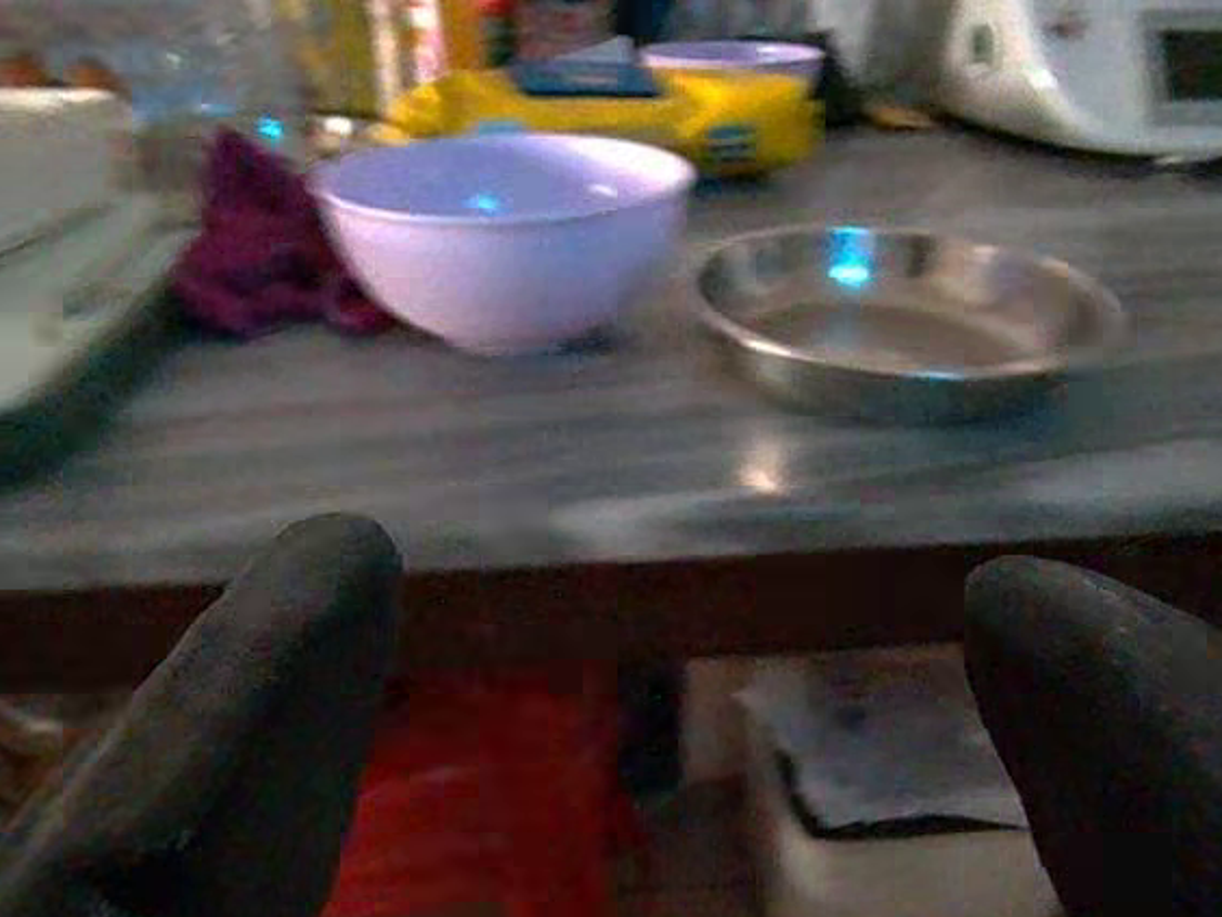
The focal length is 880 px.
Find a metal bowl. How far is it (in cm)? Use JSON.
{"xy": [861, 324], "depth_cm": 36.7}
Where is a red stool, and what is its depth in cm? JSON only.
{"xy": [490, 801], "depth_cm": 53.8}
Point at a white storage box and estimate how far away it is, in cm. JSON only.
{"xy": [861, 894], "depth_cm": 81.2}
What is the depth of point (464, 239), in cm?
30.2
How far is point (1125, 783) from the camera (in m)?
0.072
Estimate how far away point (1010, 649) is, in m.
0.092
